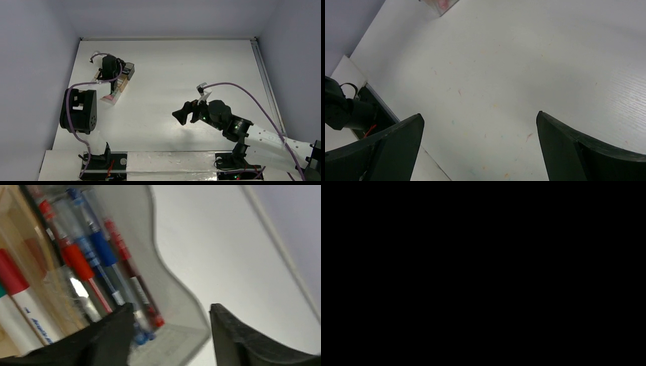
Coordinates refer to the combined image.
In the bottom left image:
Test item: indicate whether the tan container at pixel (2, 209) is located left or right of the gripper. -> left
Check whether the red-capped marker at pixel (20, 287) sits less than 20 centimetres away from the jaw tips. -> yep
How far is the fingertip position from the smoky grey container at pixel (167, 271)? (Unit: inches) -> 2.3
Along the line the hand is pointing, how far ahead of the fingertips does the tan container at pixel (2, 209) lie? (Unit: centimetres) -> 3.8
